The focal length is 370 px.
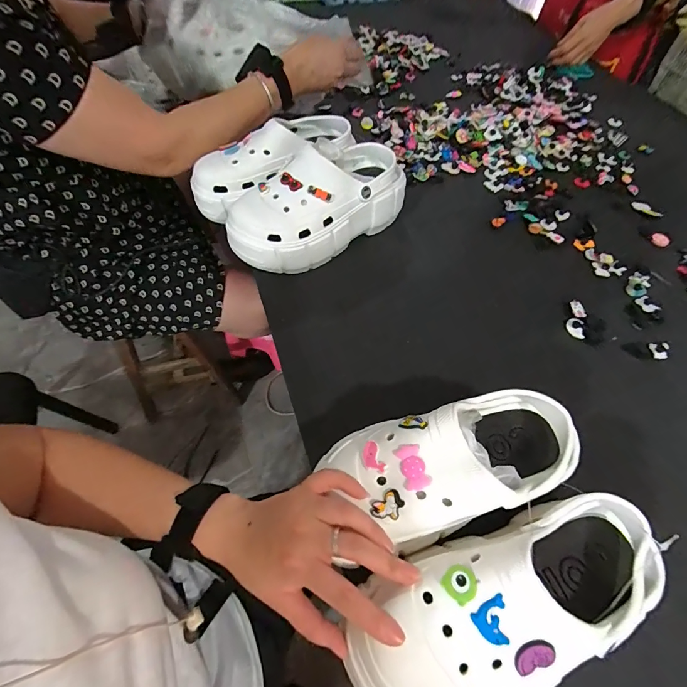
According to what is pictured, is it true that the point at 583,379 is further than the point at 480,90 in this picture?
No

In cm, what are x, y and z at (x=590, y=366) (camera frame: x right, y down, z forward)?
(30.6, 2.9, 46.1)

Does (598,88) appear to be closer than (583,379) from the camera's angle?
No

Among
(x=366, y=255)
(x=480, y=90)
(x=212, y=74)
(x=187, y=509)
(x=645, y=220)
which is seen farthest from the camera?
(x=480, y=90)

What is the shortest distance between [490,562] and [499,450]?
112 mm

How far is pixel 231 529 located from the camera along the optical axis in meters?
0.304

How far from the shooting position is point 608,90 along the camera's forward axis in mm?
874

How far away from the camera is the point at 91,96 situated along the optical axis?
46.1 cm

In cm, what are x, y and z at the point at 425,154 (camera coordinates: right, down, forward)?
(15.3, -35.5, 70.2)

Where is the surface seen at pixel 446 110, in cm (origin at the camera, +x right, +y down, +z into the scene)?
(21.6, -49.1, 78.7)

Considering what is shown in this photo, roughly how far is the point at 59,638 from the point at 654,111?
1.201 meters

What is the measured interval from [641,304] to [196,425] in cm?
120.0

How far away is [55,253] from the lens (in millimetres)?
691

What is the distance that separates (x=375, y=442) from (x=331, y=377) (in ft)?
0.468

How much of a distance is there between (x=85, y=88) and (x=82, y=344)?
1.118 metres

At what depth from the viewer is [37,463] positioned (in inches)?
12.57

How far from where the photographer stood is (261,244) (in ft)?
1.594

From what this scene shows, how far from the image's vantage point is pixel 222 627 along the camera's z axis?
0.383 m

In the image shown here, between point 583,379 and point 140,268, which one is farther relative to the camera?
point 140,268

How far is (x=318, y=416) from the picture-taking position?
1.380 ft

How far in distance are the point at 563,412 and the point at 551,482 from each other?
0.063 metres

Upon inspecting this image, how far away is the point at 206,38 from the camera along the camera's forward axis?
651 millimetres

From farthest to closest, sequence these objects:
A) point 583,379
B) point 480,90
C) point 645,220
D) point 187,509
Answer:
1. point 480,90
2. point 645,220
3. point 583,379
4. point 187,509
